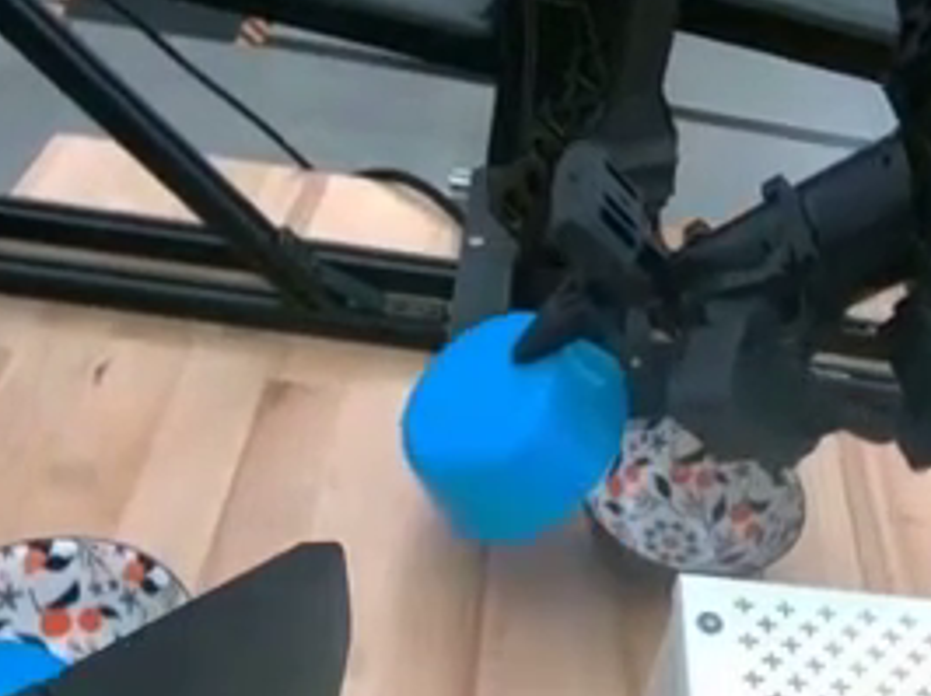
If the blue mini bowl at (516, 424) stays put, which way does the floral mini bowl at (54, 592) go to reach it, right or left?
Right
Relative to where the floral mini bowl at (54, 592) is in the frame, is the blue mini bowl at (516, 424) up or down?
Up
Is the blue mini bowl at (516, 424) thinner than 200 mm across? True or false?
True
